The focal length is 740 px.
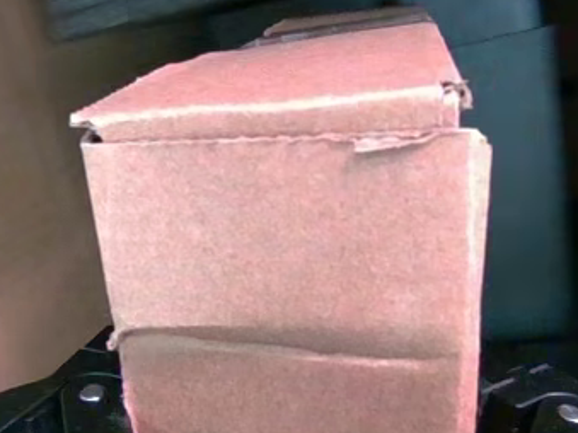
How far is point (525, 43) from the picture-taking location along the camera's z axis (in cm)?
36.7

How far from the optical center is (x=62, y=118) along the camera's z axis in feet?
1.118

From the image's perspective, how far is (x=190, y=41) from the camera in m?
0.396

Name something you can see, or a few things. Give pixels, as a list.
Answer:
- small box [287,263]

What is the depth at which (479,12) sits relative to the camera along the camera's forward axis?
36.5cm

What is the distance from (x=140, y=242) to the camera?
0.368 ft

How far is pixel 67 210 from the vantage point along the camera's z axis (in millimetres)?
338

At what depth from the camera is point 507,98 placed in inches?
14.97
